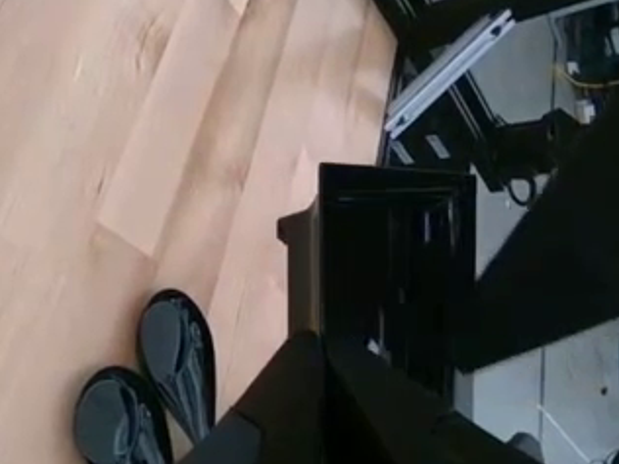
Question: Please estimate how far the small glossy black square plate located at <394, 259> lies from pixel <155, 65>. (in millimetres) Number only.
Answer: 267

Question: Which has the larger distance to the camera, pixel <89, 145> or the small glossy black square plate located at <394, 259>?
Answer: pixel <89, 145>

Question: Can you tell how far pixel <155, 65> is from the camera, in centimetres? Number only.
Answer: 35.7

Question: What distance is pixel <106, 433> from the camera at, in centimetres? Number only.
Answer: 28.7

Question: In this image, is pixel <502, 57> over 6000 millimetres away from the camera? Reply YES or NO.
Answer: NO

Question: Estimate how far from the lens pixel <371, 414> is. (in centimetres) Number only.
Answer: 7.4

